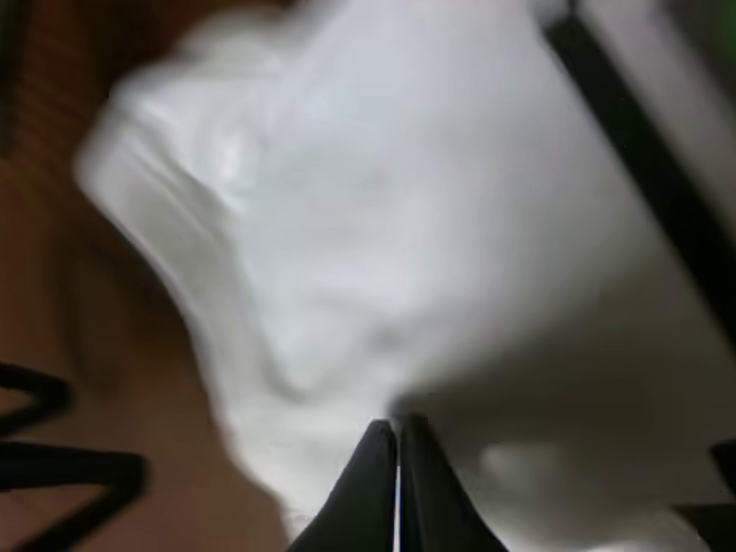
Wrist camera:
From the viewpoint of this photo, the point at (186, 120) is 17 centimeters away.
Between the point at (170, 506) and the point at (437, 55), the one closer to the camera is the point at (437, 55).
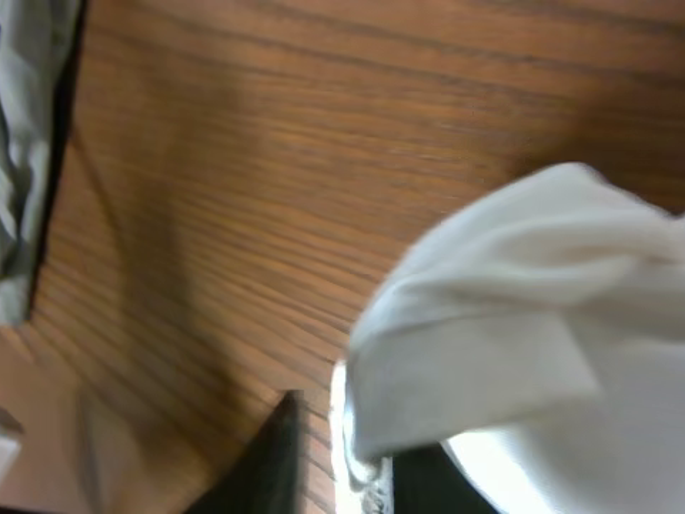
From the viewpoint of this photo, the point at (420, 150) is 17 centimeters away.
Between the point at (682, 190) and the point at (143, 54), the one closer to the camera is the point at (682, 190).
